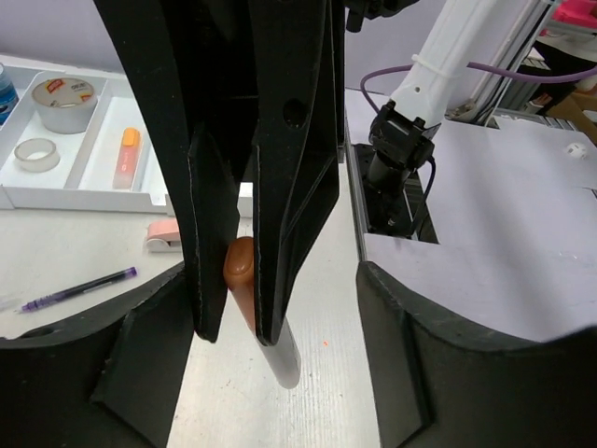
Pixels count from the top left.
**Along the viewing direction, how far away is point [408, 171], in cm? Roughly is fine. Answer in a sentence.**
Point [408, 171] lies at roughly 55 cm from the camera.

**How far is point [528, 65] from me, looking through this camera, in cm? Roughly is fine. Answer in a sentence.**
The estimated depth of point [528, 65] from the camera is 94 cm.

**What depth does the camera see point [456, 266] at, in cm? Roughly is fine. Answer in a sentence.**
Point [456, 266] is at a depth of 53 cm.

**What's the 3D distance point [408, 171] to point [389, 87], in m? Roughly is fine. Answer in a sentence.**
The estimated distance from point [389, 87] to point [408, 171] is 0.32 m.

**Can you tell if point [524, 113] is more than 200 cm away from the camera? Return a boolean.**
False

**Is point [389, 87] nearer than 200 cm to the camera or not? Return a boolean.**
True

